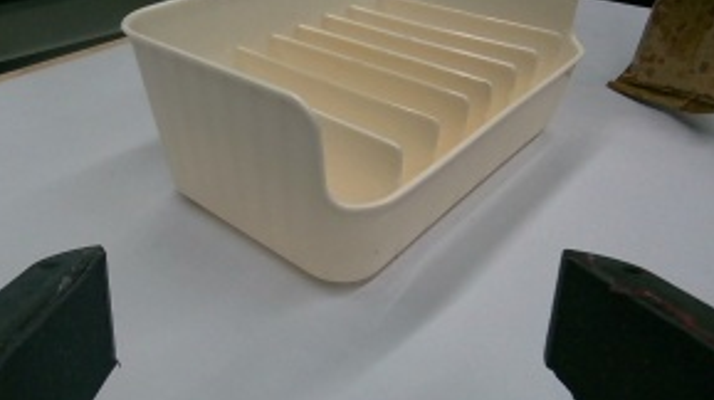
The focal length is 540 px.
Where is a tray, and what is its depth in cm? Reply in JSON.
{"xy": [250, 149], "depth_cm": 21.7}
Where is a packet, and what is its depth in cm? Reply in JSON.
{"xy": [710, 33], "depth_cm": 31.5}
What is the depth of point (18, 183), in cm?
31.2
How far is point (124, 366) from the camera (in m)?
0.212
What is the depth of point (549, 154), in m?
0.319
